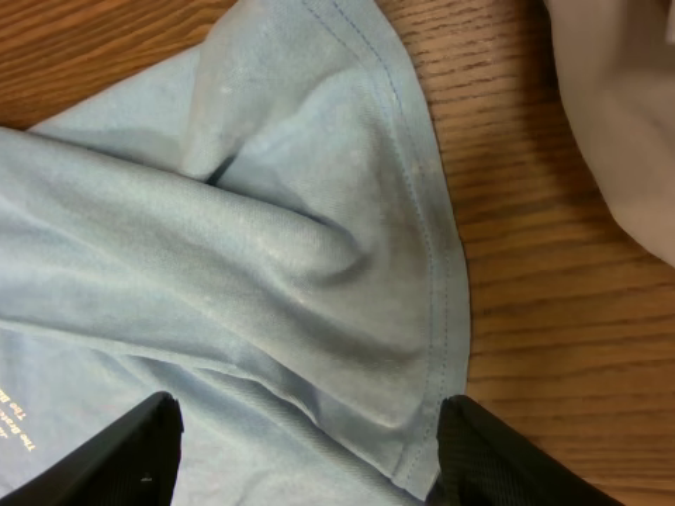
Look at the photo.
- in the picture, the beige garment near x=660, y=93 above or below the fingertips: Above.
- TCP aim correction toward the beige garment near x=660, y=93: Right 0.08 metres, up 0.06 metres.
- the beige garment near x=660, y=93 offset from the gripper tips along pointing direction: 0.03 metres.
